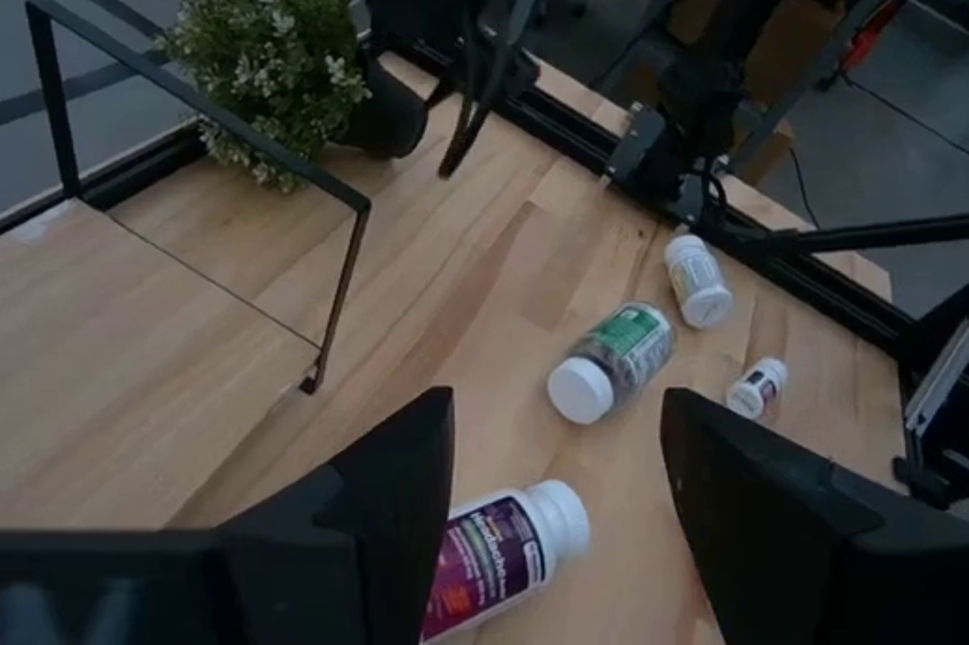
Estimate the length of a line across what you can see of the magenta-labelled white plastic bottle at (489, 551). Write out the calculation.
True span ≈ 6.2 cm
Opposite edges: (465, 503), (516, 603)
Apparent span = √((516 - 465)² + (603 - 503)²) = 112 px
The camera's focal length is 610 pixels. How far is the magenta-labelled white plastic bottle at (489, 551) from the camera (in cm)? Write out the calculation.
Distance = focal length × true span / apparent span = 610 × 6.2 / 112 = 33.8 cm
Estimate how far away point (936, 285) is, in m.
2.618
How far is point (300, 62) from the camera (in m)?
0.466
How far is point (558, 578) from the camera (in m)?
0.406
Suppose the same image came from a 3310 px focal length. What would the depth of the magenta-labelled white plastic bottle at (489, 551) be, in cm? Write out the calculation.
Distance = focal length × true span / apparent span = 3310 × 6.2 / 112 = 183.2 cm
